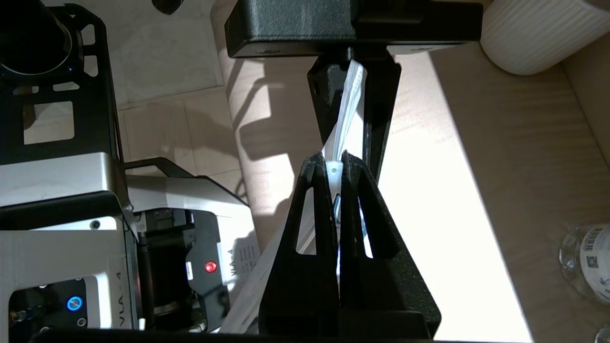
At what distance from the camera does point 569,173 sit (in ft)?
1.01

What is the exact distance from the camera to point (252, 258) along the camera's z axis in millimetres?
762

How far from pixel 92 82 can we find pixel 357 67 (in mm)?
447

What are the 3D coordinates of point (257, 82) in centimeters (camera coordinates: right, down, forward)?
(-4.8, -8.9, 30.0)

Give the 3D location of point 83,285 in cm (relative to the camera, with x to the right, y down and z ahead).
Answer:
(-28.1, 14.0, 38.3)

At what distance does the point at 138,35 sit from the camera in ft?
3.88

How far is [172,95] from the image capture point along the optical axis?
1131 millimetres

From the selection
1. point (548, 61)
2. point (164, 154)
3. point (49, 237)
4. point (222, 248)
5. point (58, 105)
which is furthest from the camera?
point (164, 154)

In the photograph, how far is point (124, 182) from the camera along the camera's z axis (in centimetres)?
43.6

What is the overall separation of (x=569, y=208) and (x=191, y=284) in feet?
2.40

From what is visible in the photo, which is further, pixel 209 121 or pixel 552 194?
pixel 209 121

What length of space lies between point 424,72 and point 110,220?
413 mm

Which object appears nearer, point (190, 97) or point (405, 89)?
point (405, 89)

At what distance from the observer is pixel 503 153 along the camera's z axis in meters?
0.31

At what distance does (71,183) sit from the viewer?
38.4cm

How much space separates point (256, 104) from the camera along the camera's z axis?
0.30 metres

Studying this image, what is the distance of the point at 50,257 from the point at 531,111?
0.47 m

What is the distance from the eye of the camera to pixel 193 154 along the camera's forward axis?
107.8 cm

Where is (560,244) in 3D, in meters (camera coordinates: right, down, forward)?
(0.242, 0.067, 0.290)

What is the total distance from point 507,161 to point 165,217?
2.529 feet

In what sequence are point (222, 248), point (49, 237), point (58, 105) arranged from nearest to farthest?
1. point (49, 237)
2. point (58, 105)
3. point (222, 248)

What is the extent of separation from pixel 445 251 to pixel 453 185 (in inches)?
2.49

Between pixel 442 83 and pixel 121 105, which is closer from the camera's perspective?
pixel 442 83
